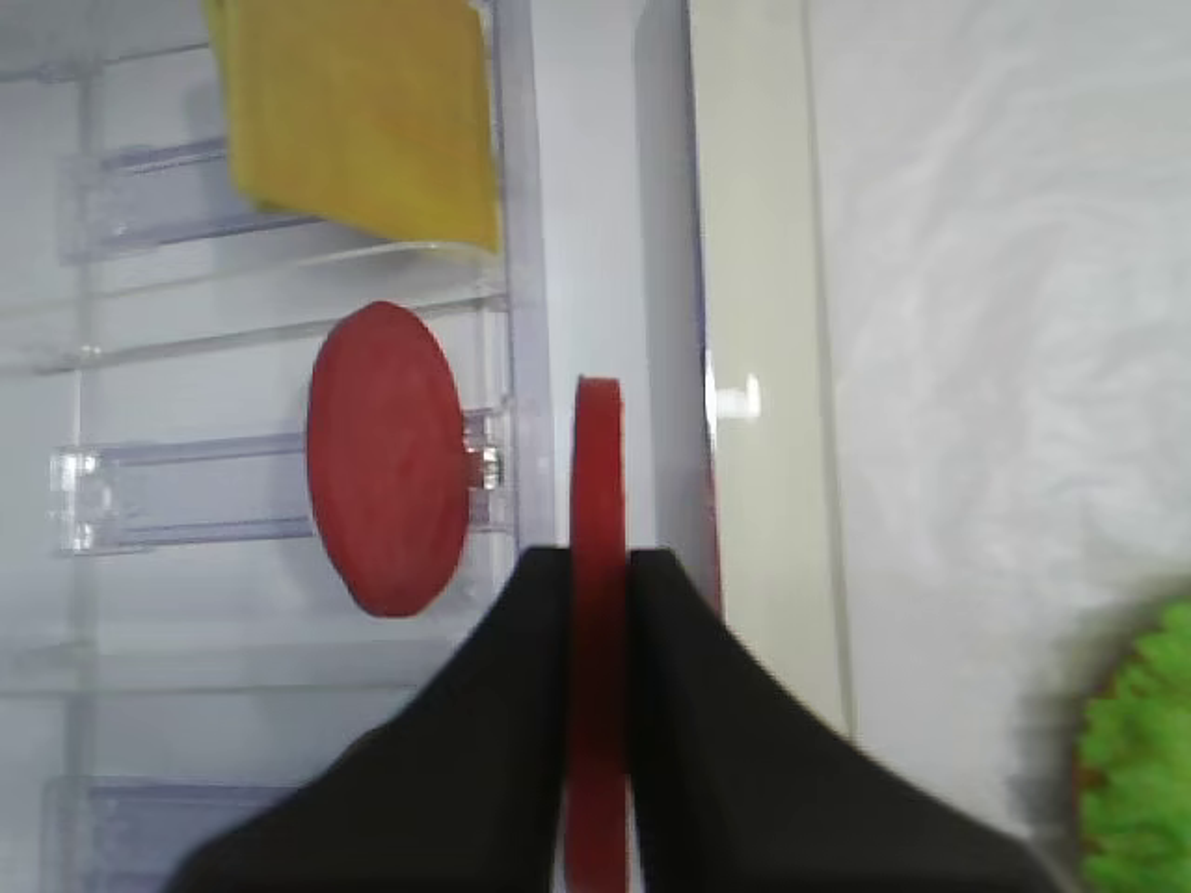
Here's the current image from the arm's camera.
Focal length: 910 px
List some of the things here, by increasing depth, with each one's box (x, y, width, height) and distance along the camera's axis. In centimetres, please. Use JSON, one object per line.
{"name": "red oval object", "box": [564, 380, 63, 513], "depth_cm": 10.2}
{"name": "green fuzzy object", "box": [1079, 603, 112, 290], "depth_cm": 21.6}
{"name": "red oval object", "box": [307, 303, 162, 313], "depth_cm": 23.7}
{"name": "yellow sponge", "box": [203, 0, 298, 251], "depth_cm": 24.8}
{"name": "white plastic bin", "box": [0, 0, 555, 893], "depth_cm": 33.2}

